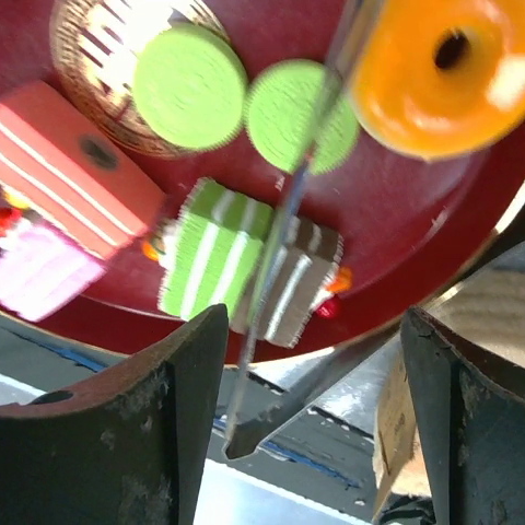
To spot the orange iced donut near the end of an edge-to-edge sweep of the photo, should the sweep begin at the left or right edge?
left

If air were blown at the orange iced donut from the photo's middle outward, which way would the orange iced donut be pushed, right or left?
right

